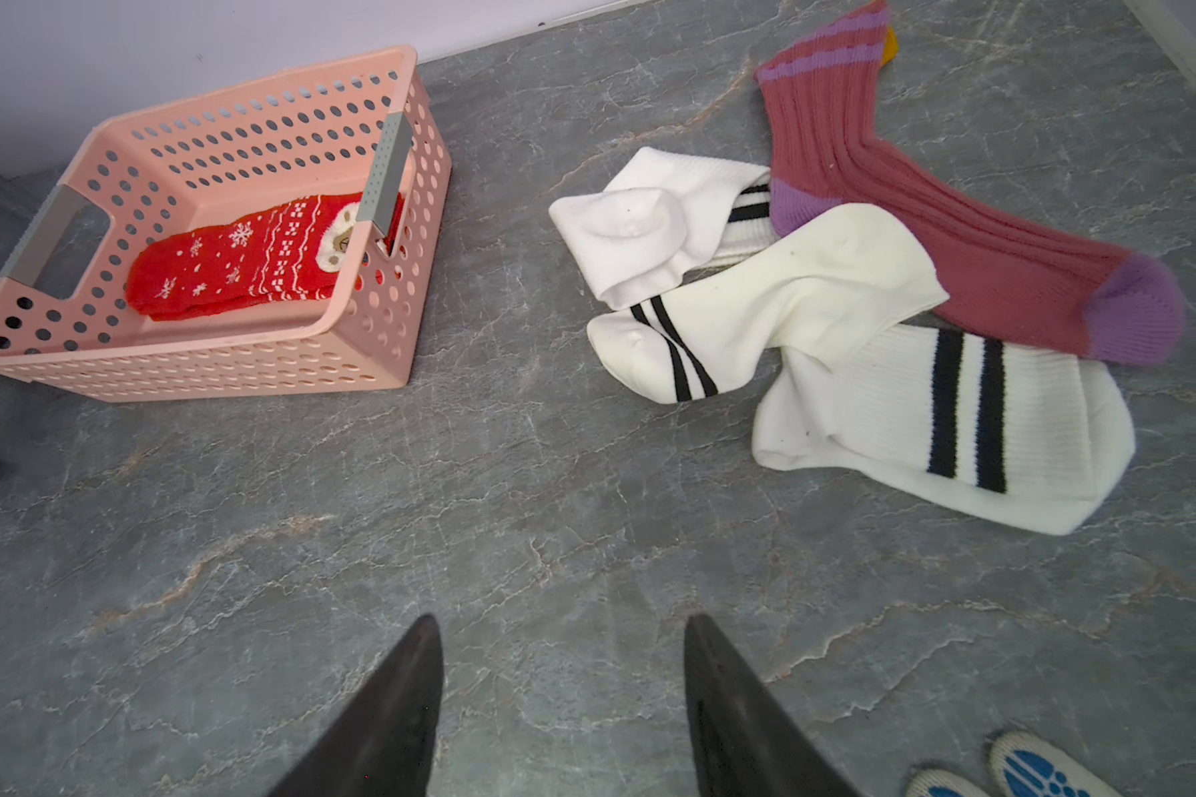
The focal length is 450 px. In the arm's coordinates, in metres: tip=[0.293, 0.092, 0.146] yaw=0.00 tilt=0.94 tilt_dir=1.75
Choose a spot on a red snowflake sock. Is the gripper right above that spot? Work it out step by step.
Red snowflake sock: pixel (272, 257)
Going straight down, the gripper lands at: (629, 634)
Gap right in the image: about -0.249 m
Gap up in the image: about 0.235 m
Image right, in the arm's axes = (cos(yaw), sin(yaw)) = (cos(0.00), sin(0.00)) = (1.000, 0.000)
Image up, in the arm's axes = (-sin(yaw), cos(yaw)) = (0.000, 1.000)
Move = gap right * image right + gap up * image up = -0.249 * (1.000, 0.000) + 0.235 * (0.000, 1.000) = (-0.249, 0.235) m
New position = tip + move = (0.293, 0.092) + (-0.249, 0.235) = (0.044, 0.327) m
Distance to move = sqrt((-0.249)^2 + 0.235^2) = 0.342 m
Lined up (within 0.02 m)? 0.342 >= 0.02, so no
